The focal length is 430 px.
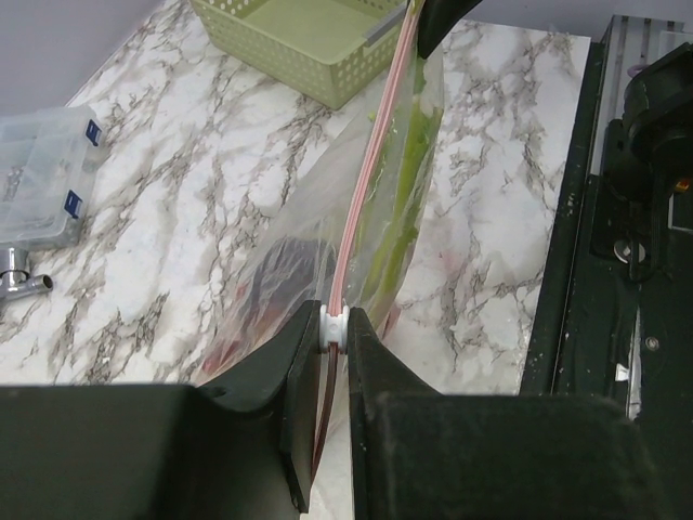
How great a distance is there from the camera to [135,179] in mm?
554

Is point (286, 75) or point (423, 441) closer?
point (423, 441)

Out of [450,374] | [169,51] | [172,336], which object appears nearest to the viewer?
[450,374]

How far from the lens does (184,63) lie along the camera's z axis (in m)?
0.660

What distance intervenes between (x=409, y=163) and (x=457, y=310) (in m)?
0.239

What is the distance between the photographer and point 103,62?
2.253 ft

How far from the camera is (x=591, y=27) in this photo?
629mm

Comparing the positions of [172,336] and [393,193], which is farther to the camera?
[172,336]

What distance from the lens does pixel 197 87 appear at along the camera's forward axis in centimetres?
63.1

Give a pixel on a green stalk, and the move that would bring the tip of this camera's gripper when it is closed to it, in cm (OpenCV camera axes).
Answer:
(395, 207), offset (3.1, -4.9, 7.4)

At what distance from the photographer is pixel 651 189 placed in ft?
1.400

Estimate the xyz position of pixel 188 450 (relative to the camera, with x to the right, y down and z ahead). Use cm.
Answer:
(-1.5, 1.7, 3.9)

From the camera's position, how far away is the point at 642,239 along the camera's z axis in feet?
1.442

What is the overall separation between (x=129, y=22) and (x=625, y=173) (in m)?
0.787

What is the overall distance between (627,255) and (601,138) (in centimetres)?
17.0

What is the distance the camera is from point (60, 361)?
0.443 metres

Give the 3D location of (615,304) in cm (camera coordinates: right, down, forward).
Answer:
(26.5, 4.0, 41.9)

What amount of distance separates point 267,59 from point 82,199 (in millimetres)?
307

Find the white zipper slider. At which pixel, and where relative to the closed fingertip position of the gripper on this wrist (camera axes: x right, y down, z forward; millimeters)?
(337, 327), offset (3, 1, -16)
